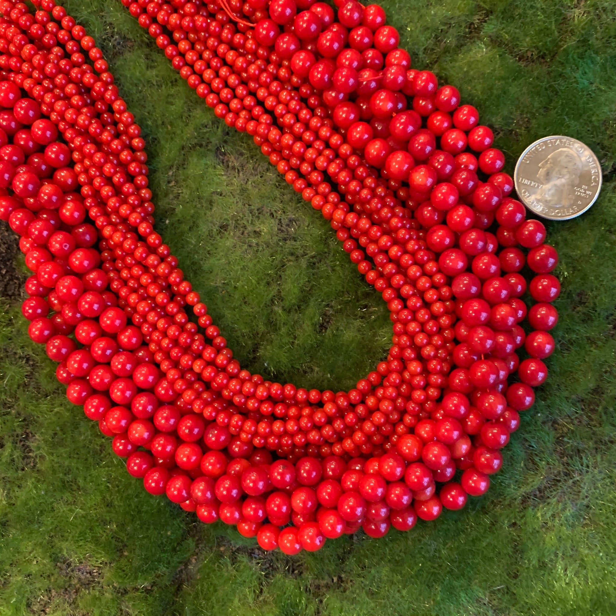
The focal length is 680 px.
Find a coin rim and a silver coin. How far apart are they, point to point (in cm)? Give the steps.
Coin rim: at (539, 142), depth ≈ 19.1 cm
Silver coin: at (558, 177), depth ≈ 18.9 cm
Offset across the image ≈ 1.1 cm
Depth offset = 19.1 - 18.9 = 0.2 cm
Straight-line distance = sqrt(offset across the image^2 + depth offset^2) = sqrt(1.1^2 + 0.2^2) = 1.1 cm
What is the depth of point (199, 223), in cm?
20.5
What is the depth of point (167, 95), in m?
0.206
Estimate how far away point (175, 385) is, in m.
0.191
